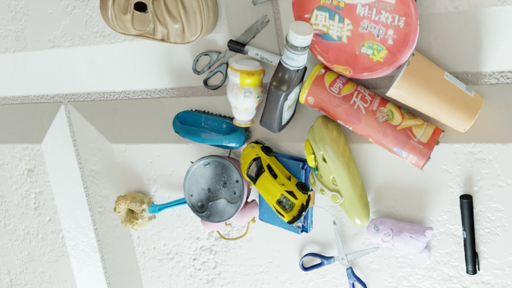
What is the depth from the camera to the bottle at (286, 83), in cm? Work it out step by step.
Edge pixels: (304, 22), (272, 132)
Real size across the line of sight ≈ 17.6 cm
Size in pixels = √((304 - 272)² + (132 - 22)²) = 115 px
Focal length ≈ 550 px
Depth = focal length × real size / size in pixels = 550 × 17.6 / 115 = 84.2 cm
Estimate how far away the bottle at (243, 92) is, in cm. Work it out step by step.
Edge pixels: (247, 57), (242, 127)
Real size across the line of sight ≈ 11.5 cm
Size in pixels = √((247 - 242)² + (127 - 57)²) = 70 px
Depth = focal length × real size / size in pixels = 550 × 11.5 / 70 = 90.4 cm
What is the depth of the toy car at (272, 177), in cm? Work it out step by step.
Edge pixels: (243, 148), (306, 211)
Real size across the line of sight ≈ 14.8 cm
Size in pixels = √((306 - 243)² + (211 - 148)²) = 89 px
Depth = focal length × real size / size in pixels = 550 × 14.8 / 89 = 91.5 cm
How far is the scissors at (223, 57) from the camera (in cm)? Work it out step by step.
Edge pixels: (197, 74), (269, 19)
Real size across the line of sight ≈ 15.5 cm
Size in pixels = √((269 - 197)² + (74 - 19)²) = 91 px
Depth = focal length × real size / size in pixels = 550 × 15.5 / 91 = 93.7 cm
